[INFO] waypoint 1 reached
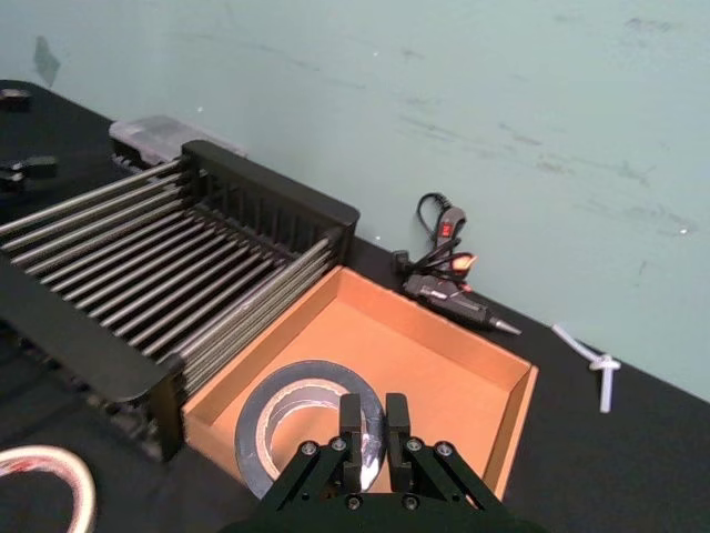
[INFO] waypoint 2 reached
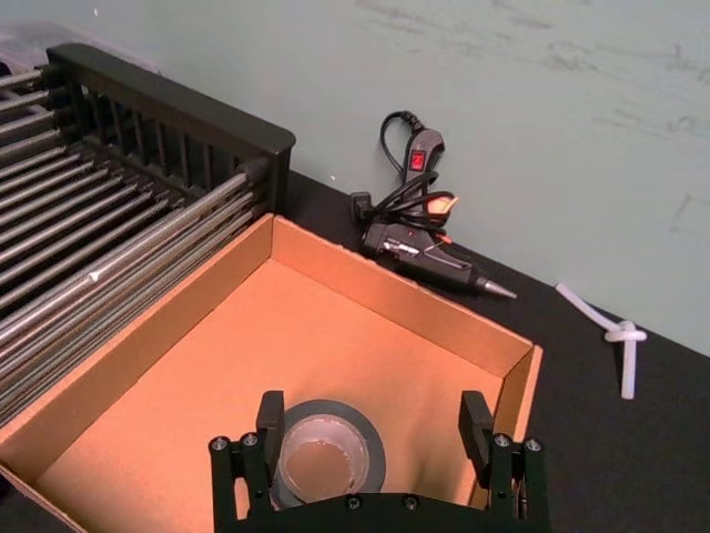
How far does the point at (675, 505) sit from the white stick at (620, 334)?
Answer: 11.3 centimeters
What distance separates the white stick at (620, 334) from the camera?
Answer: 31.8 centimeters
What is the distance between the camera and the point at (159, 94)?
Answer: 30.6 centimeters
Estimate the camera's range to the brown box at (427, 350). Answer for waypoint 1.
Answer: 41.6 centimeters
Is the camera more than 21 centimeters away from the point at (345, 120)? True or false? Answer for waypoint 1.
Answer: true
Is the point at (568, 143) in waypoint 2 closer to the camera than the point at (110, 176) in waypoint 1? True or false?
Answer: true
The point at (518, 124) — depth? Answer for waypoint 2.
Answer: 30.6 centimeters
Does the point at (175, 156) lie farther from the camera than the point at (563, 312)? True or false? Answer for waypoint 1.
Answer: true
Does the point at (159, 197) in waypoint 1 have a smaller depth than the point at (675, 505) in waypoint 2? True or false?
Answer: false
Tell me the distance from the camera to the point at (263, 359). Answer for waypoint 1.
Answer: 35.3 centimeters
